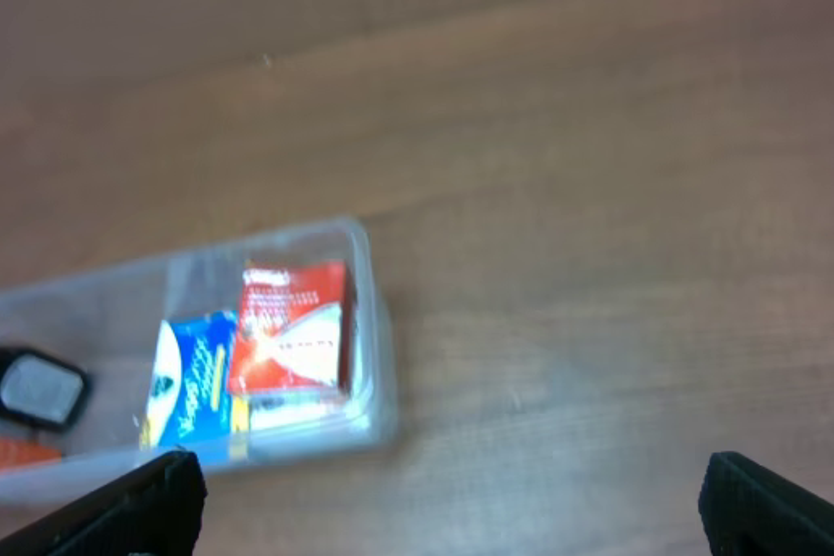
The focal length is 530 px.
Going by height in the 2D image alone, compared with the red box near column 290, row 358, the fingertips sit lower.
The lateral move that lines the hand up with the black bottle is 30.4 cm to the left.
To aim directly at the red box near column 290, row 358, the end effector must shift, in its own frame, down.
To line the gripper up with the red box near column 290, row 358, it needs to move 9.7 cm to the left.
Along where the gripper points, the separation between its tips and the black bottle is 23.3 cm.
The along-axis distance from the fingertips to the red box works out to 20.4 cm.
